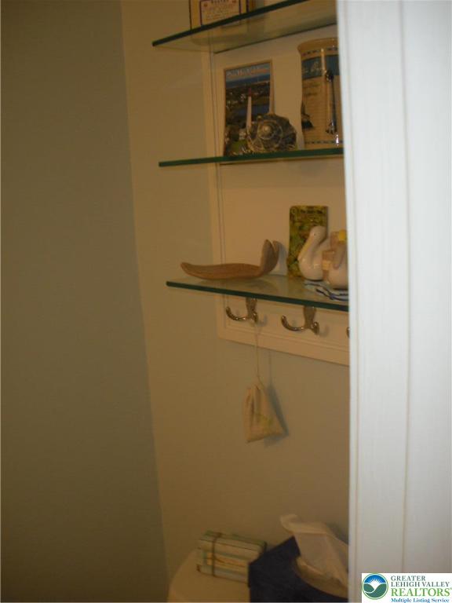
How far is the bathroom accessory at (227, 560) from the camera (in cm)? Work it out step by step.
Edges: (200, 538), (263, 551)
True size ≈ 13.3 cm
Apparent size = √((263 − 200)² + (551 − 538)²) = 64 px
Focal length ≈ 610 px
Depth = focal length × true size / apparent size = 610 × 13.3 / 64 = 126.8 cm
